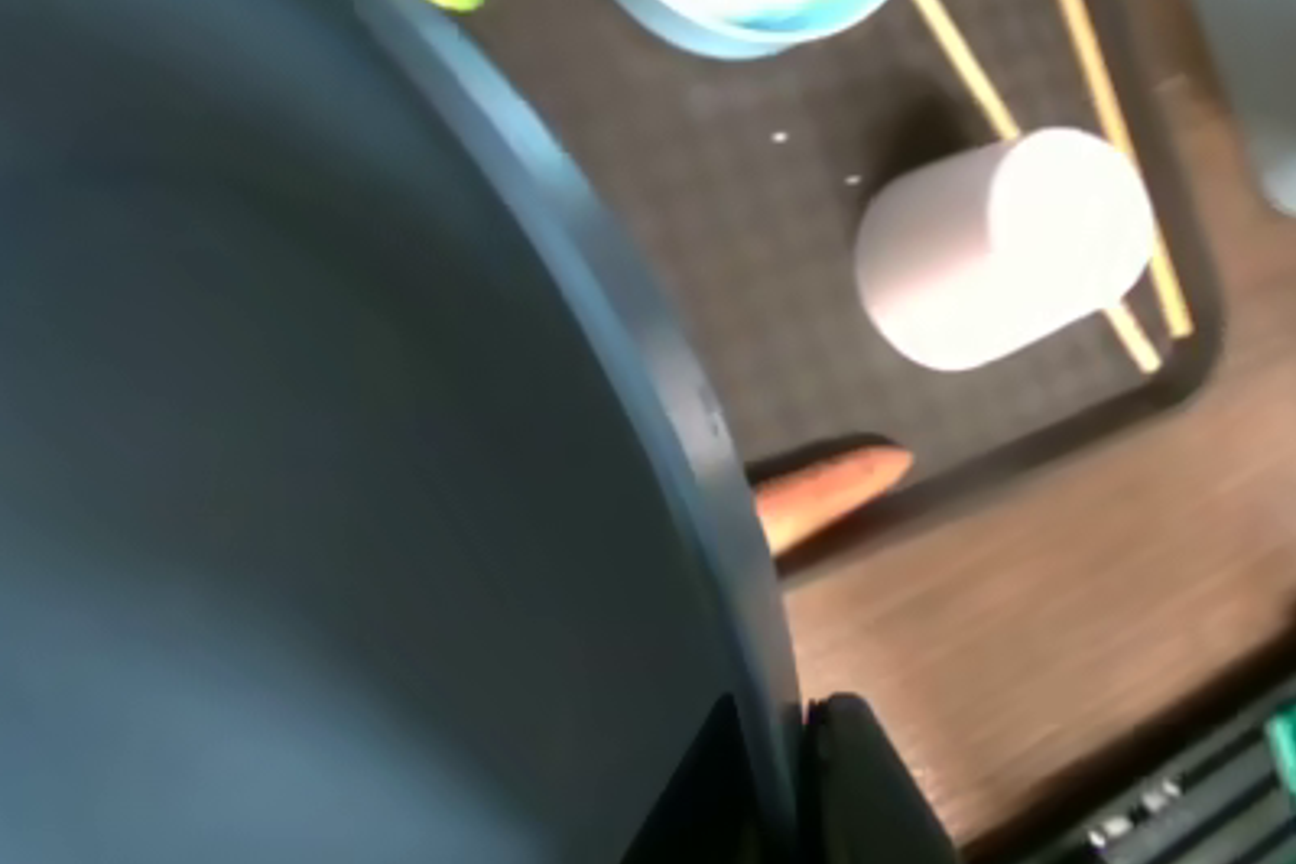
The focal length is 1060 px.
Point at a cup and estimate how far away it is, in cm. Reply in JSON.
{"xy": [1005, 238], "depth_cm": 31.8}
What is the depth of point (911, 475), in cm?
38.7
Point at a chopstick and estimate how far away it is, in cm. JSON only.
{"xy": [1089, 47], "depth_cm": 43.6}
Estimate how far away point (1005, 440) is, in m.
0.404
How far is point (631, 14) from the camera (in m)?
0.358
